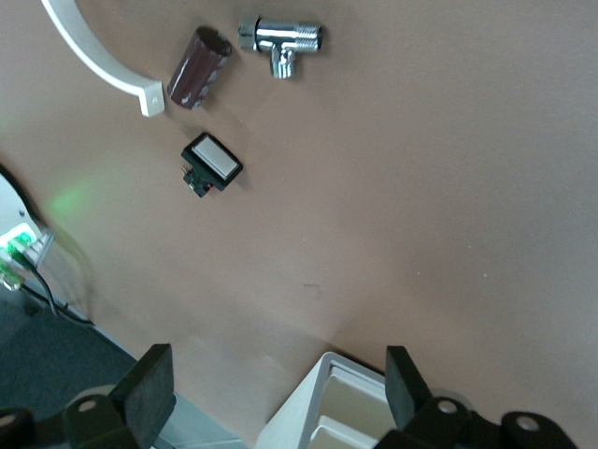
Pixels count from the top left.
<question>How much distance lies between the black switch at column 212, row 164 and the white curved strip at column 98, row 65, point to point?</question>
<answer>Straight-line distance, the black switch at column 212, row 164 to the white curved strip at column 98, row 65: 12.7cm.</answer>
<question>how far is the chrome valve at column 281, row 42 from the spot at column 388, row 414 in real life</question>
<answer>Going straight from the spot at column 388, row 414 to the chrome valve at column 281, row 42 covers 44.7cm.</answer>
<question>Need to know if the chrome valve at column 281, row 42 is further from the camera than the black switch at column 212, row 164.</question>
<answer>No</answer>
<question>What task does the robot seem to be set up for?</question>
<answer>Possibly picking up or sorting small parts</answer>
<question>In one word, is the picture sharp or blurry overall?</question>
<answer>Sharp</answer>
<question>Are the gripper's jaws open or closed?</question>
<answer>Wide open</answer>
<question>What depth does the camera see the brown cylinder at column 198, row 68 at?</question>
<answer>The distance from the camera to the brown cylinder at column 198, row 68 is 27.8cm.</answer>
